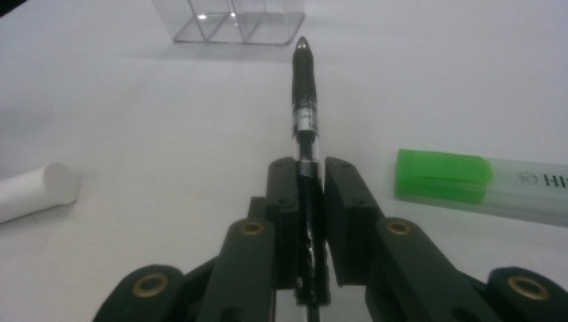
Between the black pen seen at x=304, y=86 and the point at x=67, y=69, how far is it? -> approximately 287 mm
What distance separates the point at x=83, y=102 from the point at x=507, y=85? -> approximately 326 mm
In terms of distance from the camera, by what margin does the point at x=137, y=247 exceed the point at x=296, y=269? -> approximately 83 mm
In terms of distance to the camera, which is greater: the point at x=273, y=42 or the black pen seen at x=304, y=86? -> the point at x=273, y=42
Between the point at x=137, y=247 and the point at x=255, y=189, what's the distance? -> approximately 72 mm
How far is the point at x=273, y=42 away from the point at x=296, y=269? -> approximately 224 mm
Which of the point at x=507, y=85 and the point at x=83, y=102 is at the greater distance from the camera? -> the point at x=83, y=102
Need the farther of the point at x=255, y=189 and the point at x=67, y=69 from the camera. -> the point at x=67, y=69
